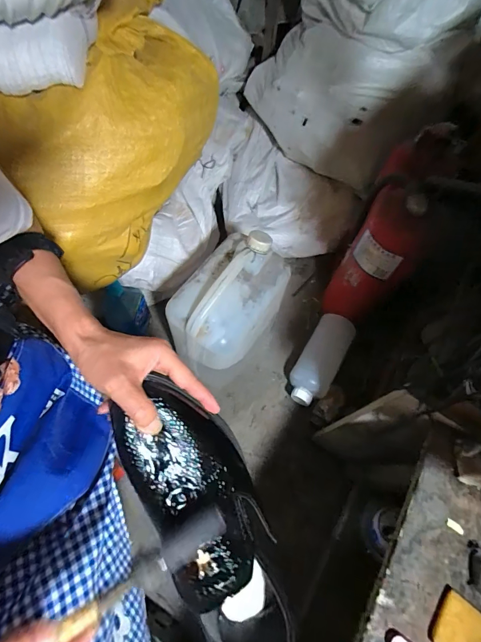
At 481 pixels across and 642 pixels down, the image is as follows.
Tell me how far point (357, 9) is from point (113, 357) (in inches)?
31.92

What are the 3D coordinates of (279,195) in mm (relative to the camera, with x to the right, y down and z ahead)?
(99, -324, 886)

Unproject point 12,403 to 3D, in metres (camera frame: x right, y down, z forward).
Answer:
(-0.222, 0.079, 0.340)

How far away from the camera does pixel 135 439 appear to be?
29.3 cm

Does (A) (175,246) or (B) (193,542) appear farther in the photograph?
(A) (175,246)

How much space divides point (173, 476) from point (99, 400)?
17.7cm

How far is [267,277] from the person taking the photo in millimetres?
633

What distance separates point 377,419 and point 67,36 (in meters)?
0.668

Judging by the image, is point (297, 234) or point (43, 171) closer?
point (43, 171)

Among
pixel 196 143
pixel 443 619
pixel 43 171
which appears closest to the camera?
pixel 443 619

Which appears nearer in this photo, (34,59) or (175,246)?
(34,59)

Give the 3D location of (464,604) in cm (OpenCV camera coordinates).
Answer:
(22.0, 27.7, 37.2)

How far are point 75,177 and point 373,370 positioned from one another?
2.254 feet

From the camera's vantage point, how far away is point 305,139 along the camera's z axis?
0.823 m

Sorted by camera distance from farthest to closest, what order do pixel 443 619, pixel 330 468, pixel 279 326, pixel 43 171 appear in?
pixel 279 326
pixel 330 468
pixel 43 171
pixel 443 619

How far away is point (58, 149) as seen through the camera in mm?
445

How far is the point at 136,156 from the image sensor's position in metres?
0.492

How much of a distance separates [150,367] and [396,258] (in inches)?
20.24

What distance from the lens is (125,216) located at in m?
0.532

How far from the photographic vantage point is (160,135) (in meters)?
0.498

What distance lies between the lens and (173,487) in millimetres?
292

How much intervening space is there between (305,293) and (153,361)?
718mm

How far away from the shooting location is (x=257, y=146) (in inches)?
34.58
